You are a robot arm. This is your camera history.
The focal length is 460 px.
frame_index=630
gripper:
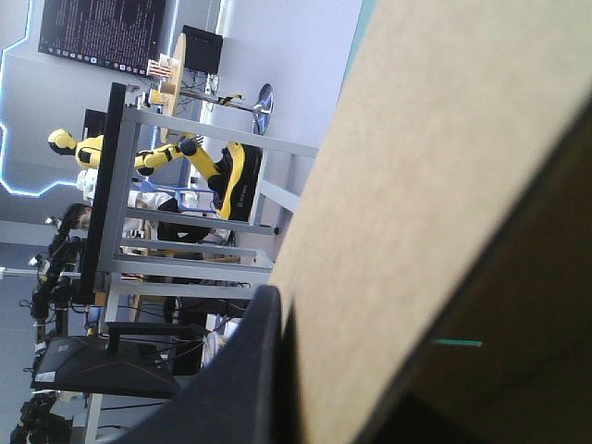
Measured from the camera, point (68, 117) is 442 cm away.
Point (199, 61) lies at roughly 456 cm from the camera.
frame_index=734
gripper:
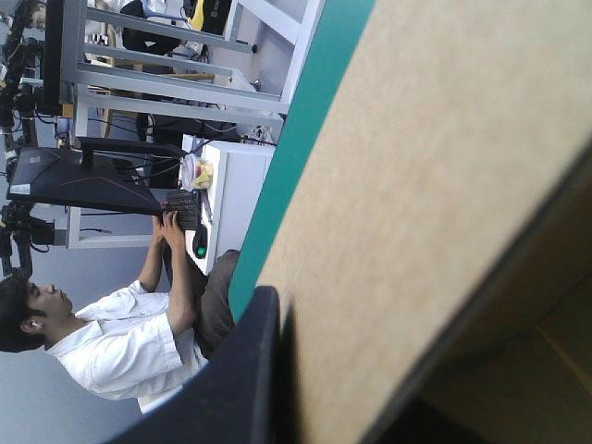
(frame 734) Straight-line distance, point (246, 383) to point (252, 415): 1 cm.
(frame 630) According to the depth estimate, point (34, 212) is 442 cm from the camera.
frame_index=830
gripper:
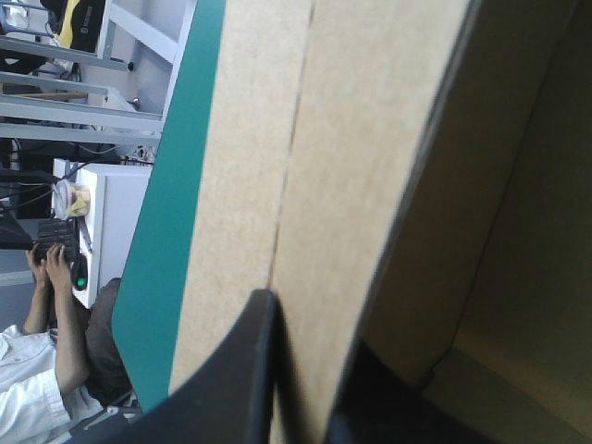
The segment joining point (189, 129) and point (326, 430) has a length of 47 cm.
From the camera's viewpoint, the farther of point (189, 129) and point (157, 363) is point (157, 363).
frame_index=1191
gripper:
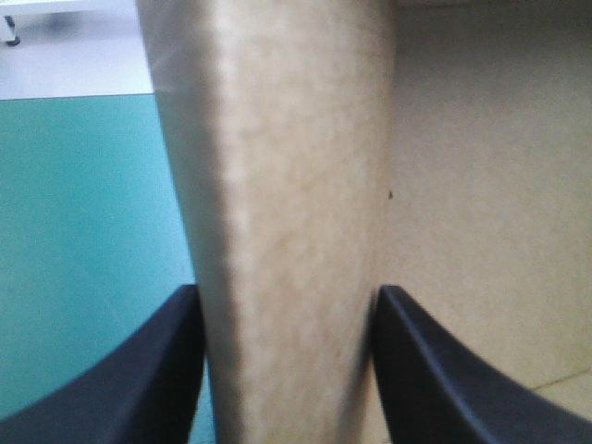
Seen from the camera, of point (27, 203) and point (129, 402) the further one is point (27, 203).
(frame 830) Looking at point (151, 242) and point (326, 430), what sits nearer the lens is point (326, 430).
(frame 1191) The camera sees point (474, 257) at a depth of 18 cm.
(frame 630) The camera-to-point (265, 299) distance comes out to 11 cm.
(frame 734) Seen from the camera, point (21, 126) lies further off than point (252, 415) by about 247 cm.
